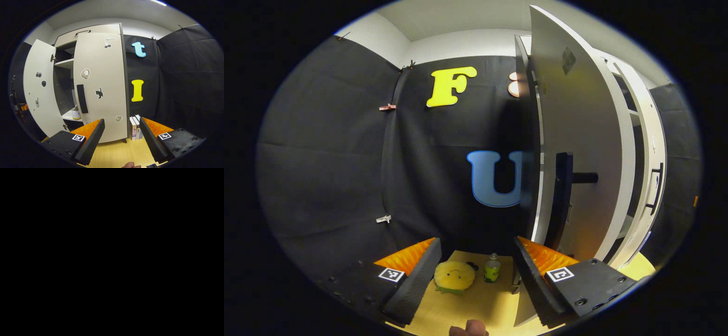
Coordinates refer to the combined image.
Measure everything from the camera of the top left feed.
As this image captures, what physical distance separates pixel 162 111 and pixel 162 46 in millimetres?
1095

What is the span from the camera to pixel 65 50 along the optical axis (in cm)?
53.0

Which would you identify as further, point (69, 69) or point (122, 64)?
point (69, 69)

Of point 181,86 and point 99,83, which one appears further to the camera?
point 181,86

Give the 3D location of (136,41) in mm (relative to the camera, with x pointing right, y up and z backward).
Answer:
(348, 742, -921)

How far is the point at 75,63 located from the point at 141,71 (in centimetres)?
81.1

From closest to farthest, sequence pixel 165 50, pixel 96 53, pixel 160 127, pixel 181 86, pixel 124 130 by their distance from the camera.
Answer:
pixel 160 127 < pixel 96 53 < pixel 124 130 < pixel 181 86 < pixel 165 50

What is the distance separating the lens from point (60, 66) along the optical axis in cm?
49.8

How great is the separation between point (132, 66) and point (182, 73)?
0.628 m

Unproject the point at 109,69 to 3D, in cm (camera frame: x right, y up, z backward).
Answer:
(-1.5, 8.3, -36.9)

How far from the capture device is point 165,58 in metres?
0.780

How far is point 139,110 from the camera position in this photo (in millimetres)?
901

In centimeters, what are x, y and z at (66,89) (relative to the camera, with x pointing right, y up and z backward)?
(-41.8, -5.5, -58.5)

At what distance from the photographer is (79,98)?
324 mm

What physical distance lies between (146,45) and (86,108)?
120.3 centimetres

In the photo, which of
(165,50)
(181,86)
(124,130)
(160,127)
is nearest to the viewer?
(160,127)

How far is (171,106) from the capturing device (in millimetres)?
660

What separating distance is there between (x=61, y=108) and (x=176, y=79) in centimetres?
118.4

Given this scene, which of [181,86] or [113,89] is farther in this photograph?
[181,86]

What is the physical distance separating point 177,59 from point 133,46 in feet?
2.068

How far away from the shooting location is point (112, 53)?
1.215ft

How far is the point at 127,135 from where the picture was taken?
16.28 inches

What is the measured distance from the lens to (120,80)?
0.386m
